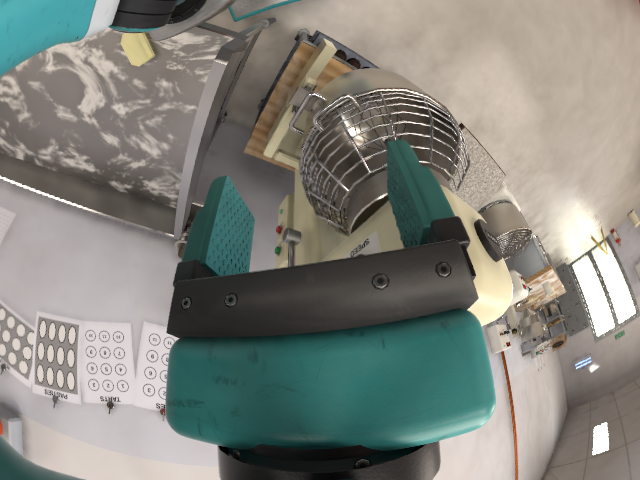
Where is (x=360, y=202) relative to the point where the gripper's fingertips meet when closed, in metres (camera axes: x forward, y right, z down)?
(0.285, 0.073, -0.034)

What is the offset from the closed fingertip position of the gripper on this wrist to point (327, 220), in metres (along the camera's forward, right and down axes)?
(0.416, 0.021, -0.013)

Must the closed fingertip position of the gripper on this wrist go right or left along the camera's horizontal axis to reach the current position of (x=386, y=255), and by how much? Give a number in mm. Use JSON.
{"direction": "right", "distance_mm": 23}

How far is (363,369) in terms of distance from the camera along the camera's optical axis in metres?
0.051

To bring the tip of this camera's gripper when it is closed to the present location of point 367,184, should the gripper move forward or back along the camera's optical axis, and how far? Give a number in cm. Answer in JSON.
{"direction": "forward", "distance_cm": 28.4}

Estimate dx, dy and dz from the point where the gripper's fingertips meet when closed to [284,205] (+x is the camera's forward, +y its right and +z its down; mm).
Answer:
(706, -117, -88)

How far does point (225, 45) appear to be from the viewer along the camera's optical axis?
382 millimetres

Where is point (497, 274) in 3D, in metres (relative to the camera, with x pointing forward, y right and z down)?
(0.265, 0.234, 0.045)

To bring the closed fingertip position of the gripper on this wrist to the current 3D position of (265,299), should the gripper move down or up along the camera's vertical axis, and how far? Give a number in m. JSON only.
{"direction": "down", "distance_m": 0.047}

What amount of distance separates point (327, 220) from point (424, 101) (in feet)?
1.054

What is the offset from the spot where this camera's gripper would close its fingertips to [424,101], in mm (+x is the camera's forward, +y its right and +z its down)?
(249, 196, -225)

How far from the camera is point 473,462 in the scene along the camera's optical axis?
98.4 cm

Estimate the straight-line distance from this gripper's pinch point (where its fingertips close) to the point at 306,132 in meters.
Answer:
0.462

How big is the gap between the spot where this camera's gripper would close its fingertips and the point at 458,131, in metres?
0.427

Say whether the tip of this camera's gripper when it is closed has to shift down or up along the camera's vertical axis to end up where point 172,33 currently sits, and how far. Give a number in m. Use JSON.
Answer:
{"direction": "up", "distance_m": 0.327}

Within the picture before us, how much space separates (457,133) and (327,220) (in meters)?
0.332

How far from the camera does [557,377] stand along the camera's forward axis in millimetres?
3020
